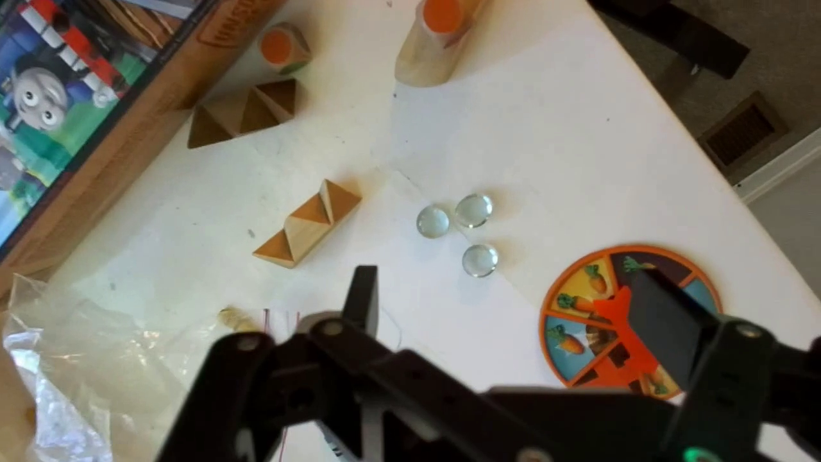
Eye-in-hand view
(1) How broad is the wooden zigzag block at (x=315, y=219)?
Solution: roughly 0.8 in
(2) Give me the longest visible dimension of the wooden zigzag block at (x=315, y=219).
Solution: roughly 2.3 in
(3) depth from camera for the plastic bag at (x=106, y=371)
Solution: roughly 9.9 in
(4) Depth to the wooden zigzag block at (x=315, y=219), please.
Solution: roughly 10.0 in
